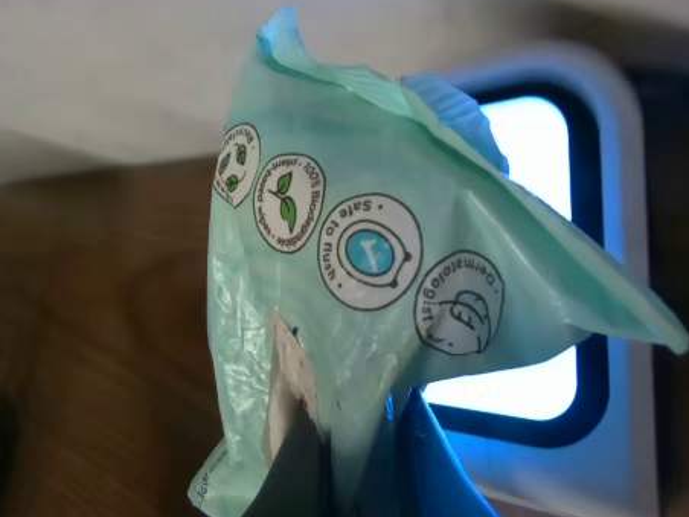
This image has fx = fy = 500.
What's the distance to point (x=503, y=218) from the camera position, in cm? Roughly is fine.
8 centimeters

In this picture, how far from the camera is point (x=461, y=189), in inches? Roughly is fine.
3 inches

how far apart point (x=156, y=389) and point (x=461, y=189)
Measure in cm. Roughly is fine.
28 centimeters

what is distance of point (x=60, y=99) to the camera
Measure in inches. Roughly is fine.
12 inches

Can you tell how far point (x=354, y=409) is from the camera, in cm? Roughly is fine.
7 centimeters

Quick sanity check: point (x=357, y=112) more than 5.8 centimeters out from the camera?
yes

